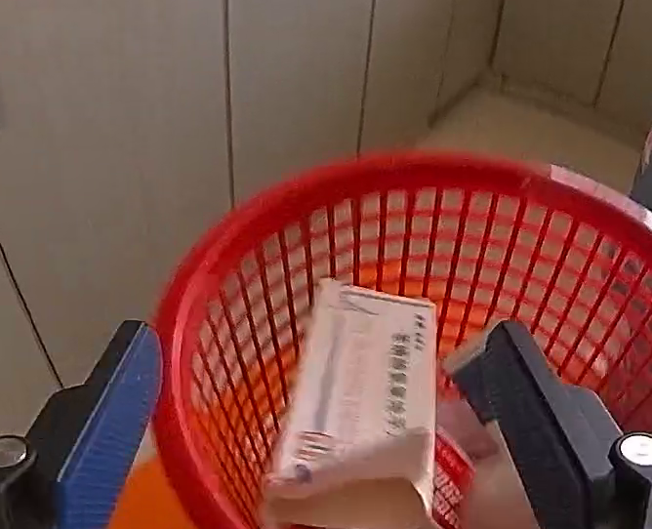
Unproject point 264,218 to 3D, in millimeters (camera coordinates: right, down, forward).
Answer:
(-24, -18, 228)

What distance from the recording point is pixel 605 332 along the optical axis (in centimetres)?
24.2

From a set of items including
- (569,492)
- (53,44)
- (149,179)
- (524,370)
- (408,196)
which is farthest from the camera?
(149,179)

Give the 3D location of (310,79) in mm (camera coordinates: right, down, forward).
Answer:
(-26, -313, 985)

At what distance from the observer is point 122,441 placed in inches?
3.71

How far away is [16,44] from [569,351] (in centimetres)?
55.1

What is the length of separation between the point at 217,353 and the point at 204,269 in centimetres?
3.3

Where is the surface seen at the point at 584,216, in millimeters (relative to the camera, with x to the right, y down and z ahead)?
(112, -18, 243)

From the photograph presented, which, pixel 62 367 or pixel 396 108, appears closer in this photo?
pixel 62 367

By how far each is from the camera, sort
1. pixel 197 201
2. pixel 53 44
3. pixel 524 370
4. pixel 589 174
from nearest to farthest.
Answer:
pixel 524 370
pixel 53 44
pixel 197 201
pixel 589 174

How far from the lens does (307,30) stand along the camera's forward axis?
0.91 metres

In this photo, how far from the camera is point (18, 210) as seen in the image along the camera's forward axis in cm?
61.6

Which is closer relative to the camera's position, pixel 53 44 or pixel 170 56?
pixel 53 44

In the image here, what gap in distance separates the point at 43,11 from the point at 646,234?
1.846 feet

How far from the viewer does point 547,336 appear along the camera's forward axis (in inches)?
10.57

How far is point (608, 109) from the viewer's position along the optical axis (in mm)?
1591

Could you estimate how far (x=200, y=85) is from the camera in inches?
30.33

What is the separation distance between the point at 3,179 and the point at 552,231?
0.56m

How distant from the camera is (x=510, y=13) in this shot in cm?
160.2

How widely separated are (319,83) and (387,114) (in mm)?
334

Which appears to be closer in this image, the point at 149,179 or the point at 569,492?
the point at 569,492

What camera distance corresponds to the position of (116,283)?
2.721 ft

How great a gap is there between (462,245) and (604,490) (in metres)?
0.21
